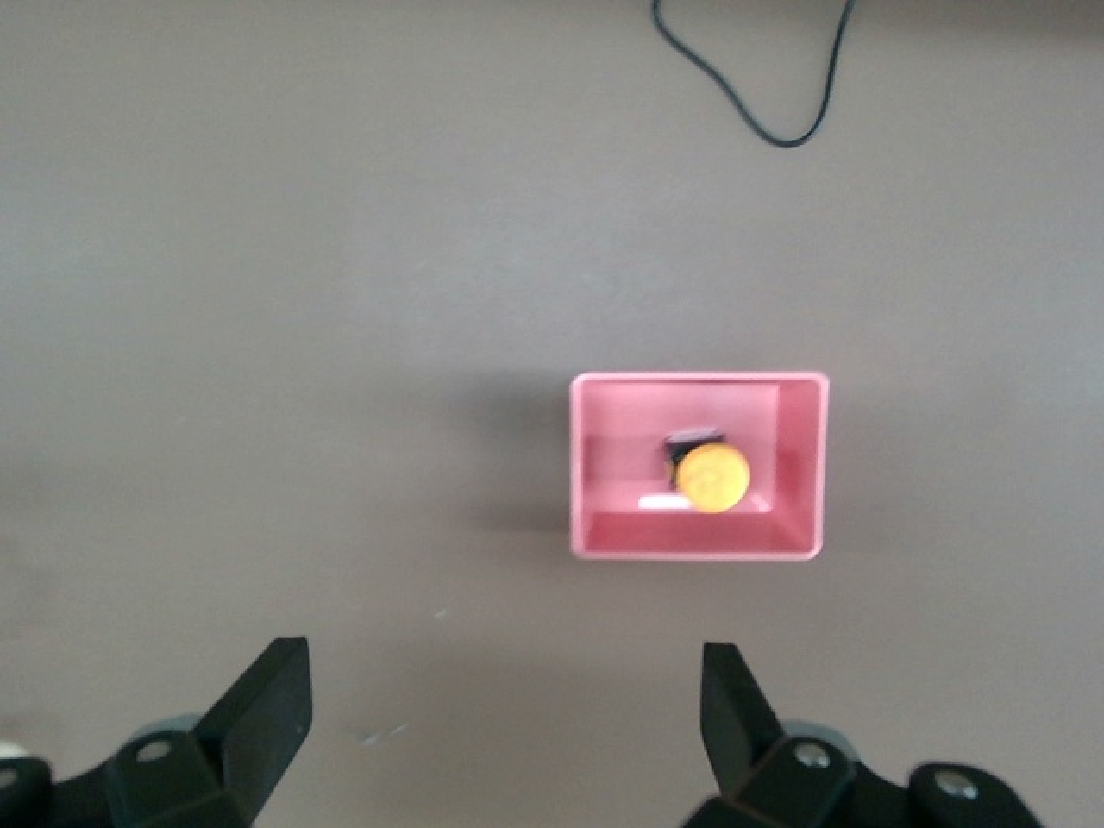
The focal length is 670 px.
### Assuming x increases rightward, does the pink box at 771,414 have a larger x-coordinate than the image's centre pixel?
yes

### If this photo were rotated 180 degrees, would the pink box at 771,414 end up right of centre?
no

